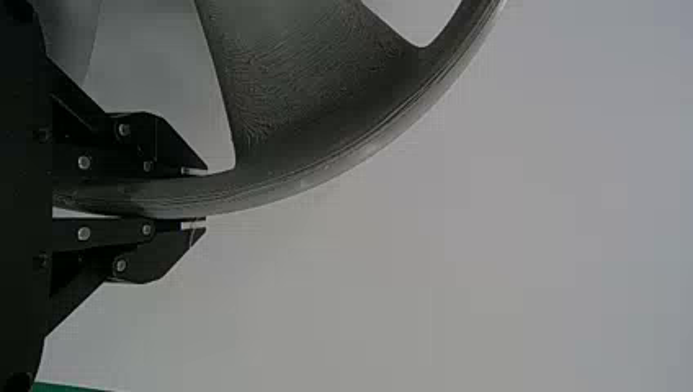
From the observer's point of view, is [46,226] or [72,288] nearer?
[46,226]

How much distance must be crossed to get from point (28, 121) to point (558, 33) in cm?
27.3

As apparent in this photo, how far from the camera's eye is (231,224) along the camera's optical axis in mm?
236

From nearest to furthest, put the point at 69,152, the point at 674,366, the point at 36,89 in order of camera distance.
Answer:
the point at 36,89 → the point at 69,152 → the point at 674,366

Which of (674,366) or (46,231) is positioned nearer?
(46,231)

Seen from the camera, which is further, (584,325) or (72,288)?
(584,325)

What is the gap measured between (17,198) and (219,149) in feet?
0.526

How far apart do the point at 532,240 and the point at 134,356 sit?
0.944ft

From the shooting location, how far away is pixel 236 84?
0.134 meters

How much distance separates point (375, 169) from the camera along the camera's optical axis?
0.235 metres

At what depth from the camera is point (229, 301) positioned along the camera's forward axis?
0.241m

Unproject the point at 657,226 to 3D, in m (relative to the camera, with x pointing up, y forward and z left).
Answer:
(-0.019, 0.245, -0.217)

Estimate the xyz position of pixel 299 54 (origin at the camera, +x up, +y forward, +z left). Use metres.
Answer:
(0.056, 0.135, 0.019)

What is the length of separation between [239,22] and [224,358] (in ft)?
0.708

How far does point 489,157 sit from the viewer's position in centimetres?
23.6

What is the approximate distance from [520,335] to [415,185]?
0.133 m

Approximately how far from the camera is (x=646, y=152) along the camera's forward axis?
0.783ft

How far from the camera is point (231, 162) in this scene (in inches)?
9.09

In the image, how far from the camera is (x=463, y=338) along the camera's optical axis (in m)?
0.249

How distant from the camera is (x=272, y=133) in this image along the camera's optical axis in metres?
0.133

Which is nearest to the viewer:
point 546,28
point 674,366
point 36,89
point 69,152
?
point 36,89

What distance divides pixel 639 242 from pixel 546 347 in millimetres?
99

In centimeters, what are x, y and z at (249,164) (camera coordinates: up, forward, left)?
(1.2, 12.3, 3.4)
